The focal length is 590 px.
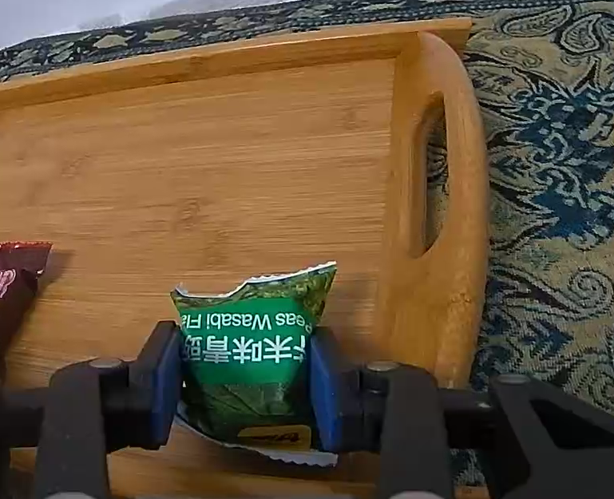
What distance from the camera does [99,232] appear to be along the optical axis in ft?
0.818

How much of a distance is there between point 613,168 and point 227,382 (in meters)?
0.181

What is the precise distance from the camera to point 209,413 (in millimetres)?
137

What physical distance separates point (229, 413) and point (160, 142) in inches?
7.51

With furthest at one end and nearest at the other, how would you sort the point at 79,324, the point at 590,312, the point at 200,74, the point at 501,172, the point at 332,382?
the point at 200,74 → the point at 501,172 → the point at 79,324 → the point at 590,312 → the point at 332,382

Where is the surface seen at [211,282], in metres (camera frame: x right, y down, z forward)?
(-0.035, 0.012, 0.217)

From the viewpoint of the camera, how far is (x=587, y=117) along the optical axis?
25.0 cm

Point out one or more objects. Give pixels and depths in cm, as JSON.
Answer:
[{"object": "green wasabi pea packet", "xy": [253, 352], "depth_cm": 13.8}]

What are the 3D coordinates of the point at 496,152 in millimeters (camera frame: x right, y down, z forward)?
(82, -41, 247)

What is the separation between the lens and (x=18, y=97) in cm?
36.0

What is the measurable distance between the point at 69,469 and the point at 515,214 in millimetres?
192

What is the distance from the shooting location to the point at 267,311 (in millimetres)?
143

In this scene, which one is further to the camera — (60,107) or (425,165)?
(60,107)

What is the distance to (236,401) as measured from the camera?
0.135 meters

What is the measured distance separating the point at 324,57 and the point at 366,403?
0.249 m

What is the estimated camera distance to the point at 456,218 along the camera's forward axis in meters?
0.174

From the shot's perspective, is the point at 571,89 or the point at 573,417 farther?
the point at 571,89

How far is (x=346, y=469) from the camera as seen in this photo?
0.138 m
